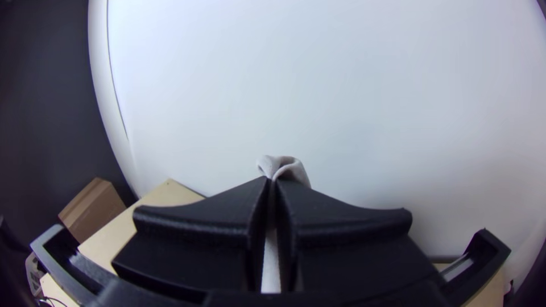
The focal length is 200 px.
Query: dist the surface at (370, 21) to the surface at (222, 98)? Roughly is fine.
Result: 32 cm
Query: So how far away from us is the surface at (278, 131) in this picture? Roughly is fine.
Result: 37 cm
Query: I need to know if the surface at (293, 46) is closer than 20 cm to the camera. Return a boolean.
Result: False
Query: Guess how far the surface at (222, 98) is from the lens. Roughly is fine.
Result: 40 cm
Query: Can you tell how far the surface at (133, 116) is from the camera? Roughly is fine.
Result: 67 cm
